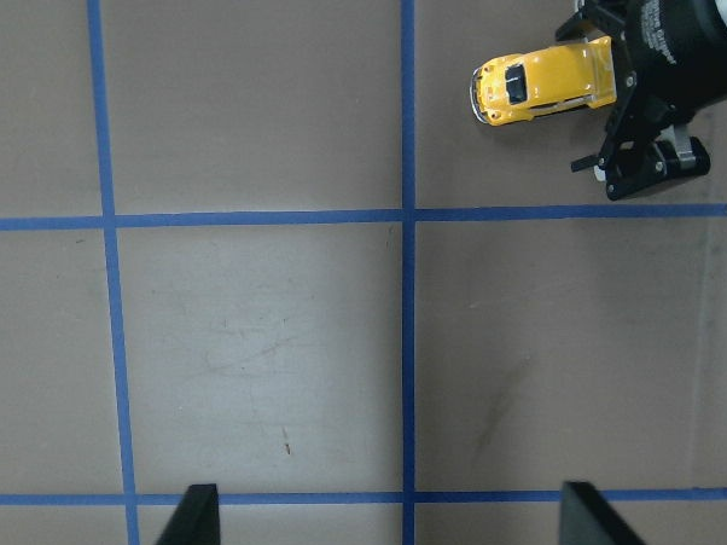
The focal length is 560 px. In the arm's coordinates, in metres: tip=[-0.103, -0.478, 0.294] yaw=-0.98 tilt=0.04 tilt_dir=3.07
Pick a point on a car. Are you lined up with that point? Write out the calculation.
Car: pixel (557, 79)
Where the gripper would land: (373, 312)
Offset right in the image ~ 0.129 m
Offset up in the image ~ 0.173 m
Image right, in the arm's axes = (cos(yaw), sin(yaw)) = (cos(-0.98), sin(-0.98)) = (0.557, -0.830)
Image up, in the arm's axes = (-sin(yaw), cos(yaw)) = (0.830, 0.557)
Move = offset right * image right + offset up * image up = 0.129 * (0.557, -0.830) + 0.173 * (0.830, 0.557) = (0.215, -0.011) m
Goal = tip + move = (-0.103, -0.478) + (0.215, -0.011) = (0.112, -0.489) m
Distance to move = sqrt(0.215**2 + (-0.011)**2) = 0.215 m
Lined up (within 0.02 m)? 0.215 >= 0.02, so no
